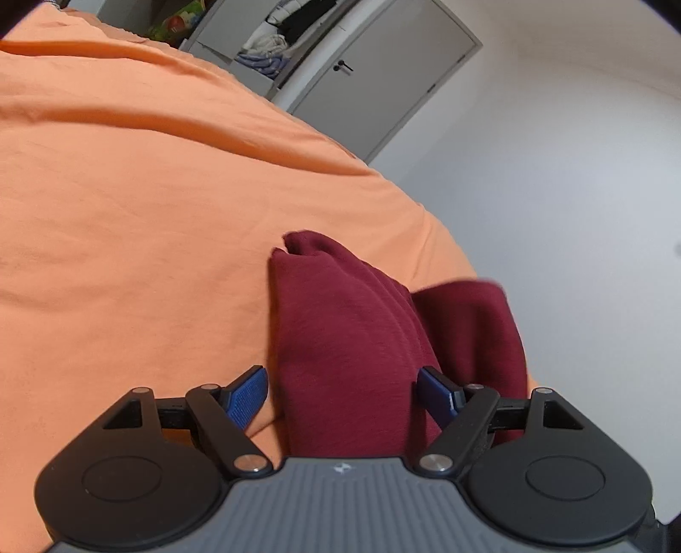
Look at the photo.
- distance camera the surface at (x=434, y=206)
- around 242.7 centimeters
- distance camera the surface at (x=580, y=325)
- around 117.2 centimeters
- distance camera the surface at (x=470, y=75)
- around 225.9 centimeters
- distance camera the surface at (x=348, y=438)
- around 11.8 centimeters
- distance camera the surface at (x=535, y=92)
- around 180.1 centimeters
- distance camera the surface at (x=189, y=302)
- around 14.9 centimeters
